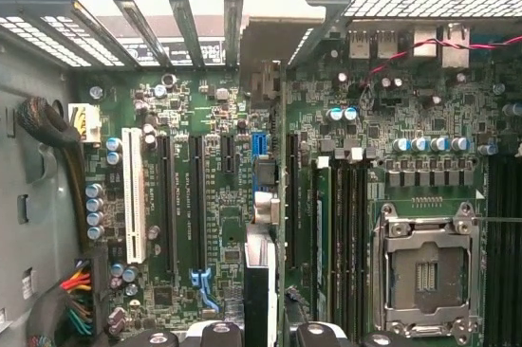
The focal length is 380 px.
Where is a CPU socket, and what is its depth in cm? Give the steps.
Position in the image: (425, 257)
Endpoints: (426, 218), (426, 336)
Size in the image = 336 − 218 = 118 px
True size ≈ 8.3 cm
Distance = focal length × true size / size in the image = 380 × 8.3 / 118 = 26.7 cm
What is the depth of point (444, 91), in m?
0.252
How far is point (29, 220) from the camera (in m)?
0.193
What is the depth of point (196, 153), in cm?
24.0
